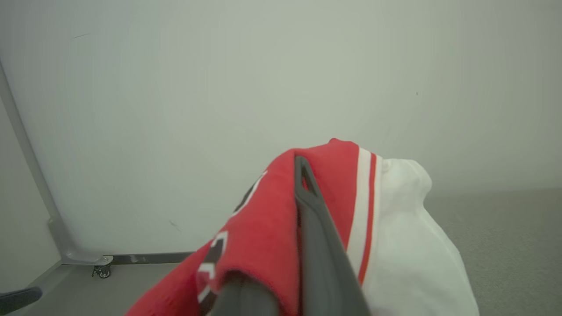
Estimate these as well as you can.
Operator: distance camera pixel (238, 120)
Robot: roughly 0.675 meters
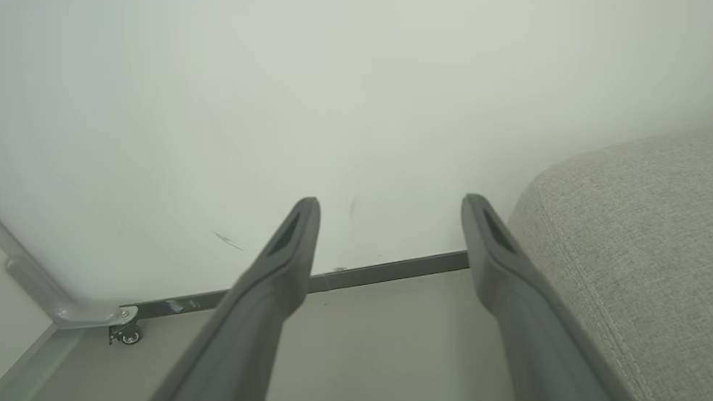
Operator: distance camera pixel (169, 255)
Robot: roughly 0.743 meters
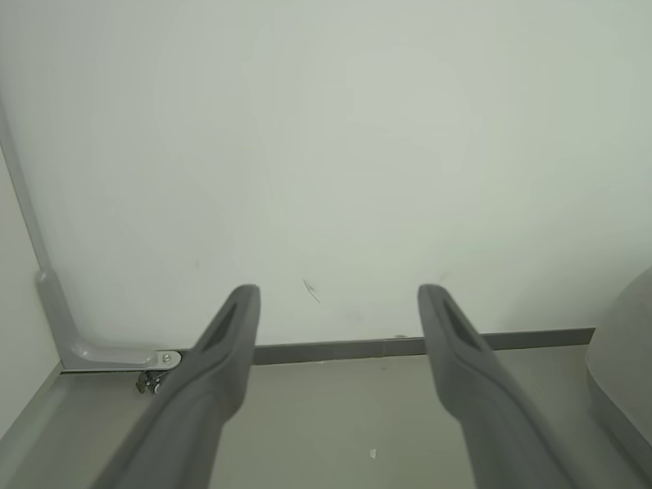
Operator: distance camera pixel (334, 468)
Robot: roughly 0.626 meters
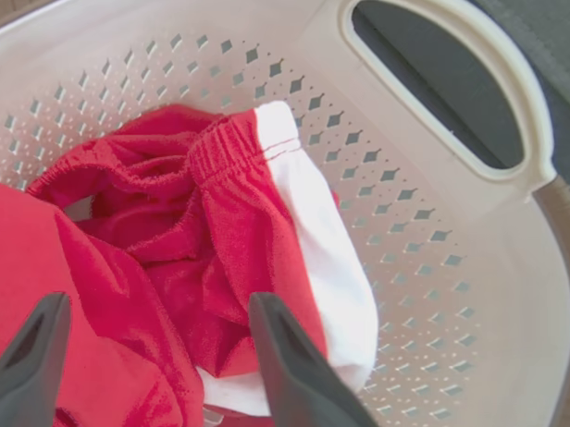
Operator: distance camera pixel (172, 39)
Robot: roughly 0.196 meters
